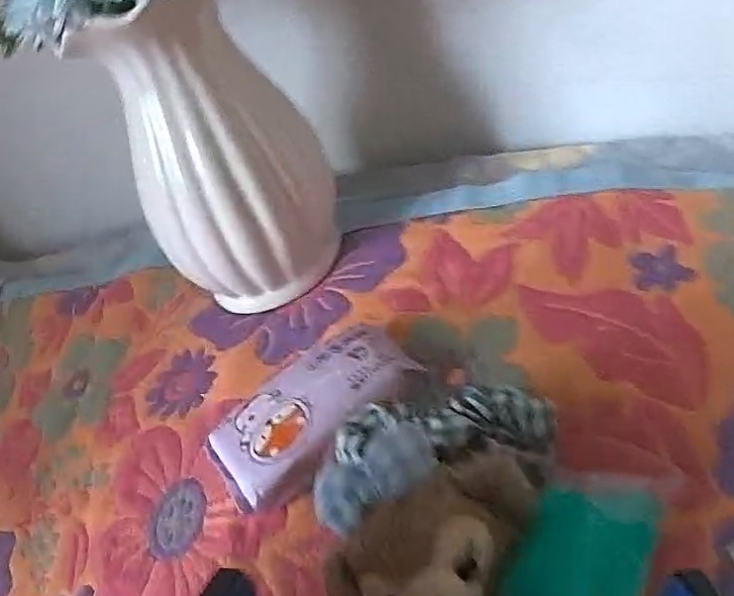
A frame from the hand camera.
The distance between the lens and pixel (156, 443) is 27.0 cm.
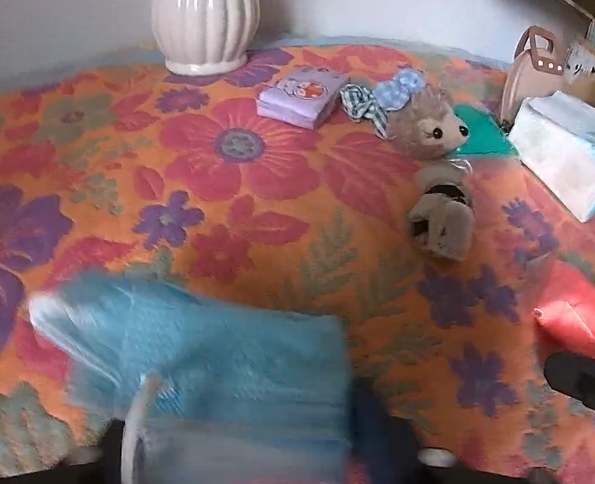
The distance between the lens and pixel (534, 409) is 12.2 cm.
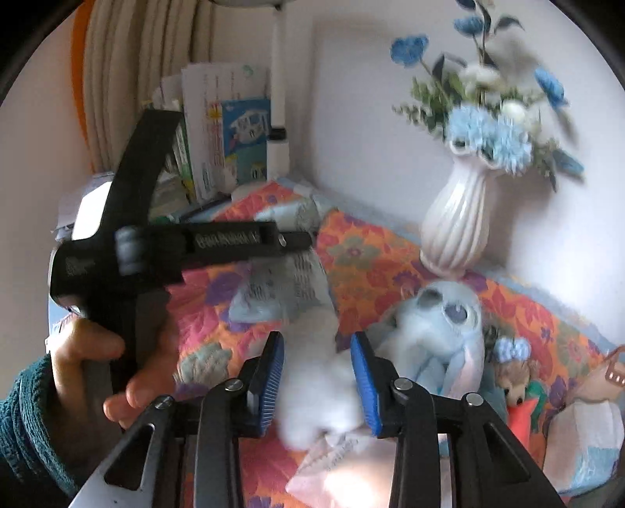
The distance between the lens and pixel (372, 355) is 10.0 cm.
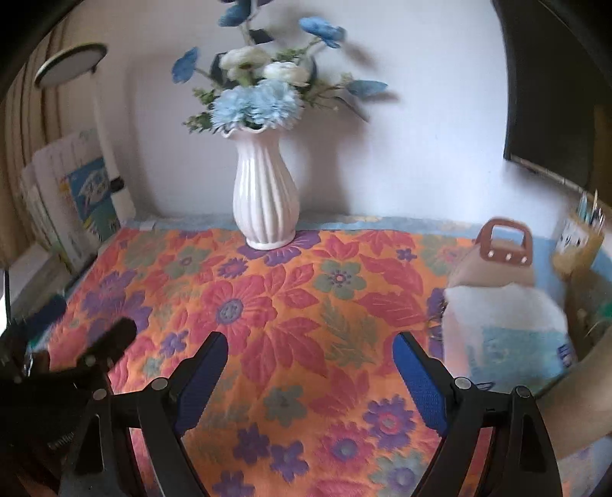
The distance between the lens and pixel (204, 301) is 25.5 cm.
